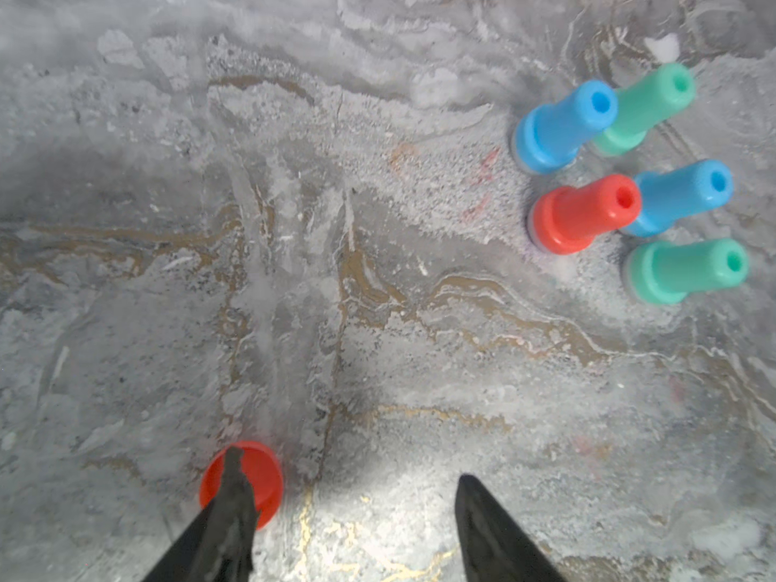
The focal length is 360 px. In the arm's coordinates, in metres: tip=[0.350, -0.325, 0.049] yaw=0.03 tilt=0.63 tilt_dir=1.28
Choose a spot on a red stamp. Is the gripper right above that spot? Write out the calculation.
Red stamp: pixel (582, 212)
Going straight down, the gripper lands at: (333, 456)
Offset right in the picture ~ 0.089 m
Offset up in the picture ~ 0.081 m
Picture right, in the arm's axes = (cos(yaw), sin(yaw)) = (cos(0.03), sin(0.03)) = (1.000, 0.030)
Picture up, in the arm's axes = (-sin(yaw), cos(yaw)) = (-0.030, 1.000)
Move = offset right * picture right + offset up * picture up = 0.089 * (1.000, 0.030) + 0.081 * (-0.030, 1.000) = (0.087, 0.084) m
Goal = tip + move = (0.350, -0.325) + (0.087, 0.084) = (0.437, -0.241) m
Length of the move = sqrt(0.087**2 + 0.084**2) = 0.121 m
Lined up (within 0.02 m)? 0.121 >= 0.02, so no
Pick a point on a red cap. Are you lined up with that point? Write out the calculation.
Red cap: pixel (264, 480)
Going straight down, the gripper lands at: (333, 456)
Offset right in the picture ~ -0.023 m
Offset up in the picture ~ -0.003 m
Picture right, in the arm's axes = (cos(yaw), sin(yaw)) = (cos(0.03), sin(0.03)) = (1.000, 0.030)
Picture up, in the arm's axes = (-sin(yaw), cos(yaw)) = (-0.030, 1.000)
Move = offset right * picture right + offset up * picture up = -0.023 * (1.000, 0.030) + (-0.003) * (-0.030, 1.000) = (-0.023, -0.004) m
Goal = tip + move = (0.350, -0.325) + (-0.023, -0.004) = (0.327, -0.329) m
Length of the move = sqrt((-0.023)**2 + (-0.004)**2) = 0.023 m
Lined up (within 0.02 m)? 0.023 >= 0.02, so no
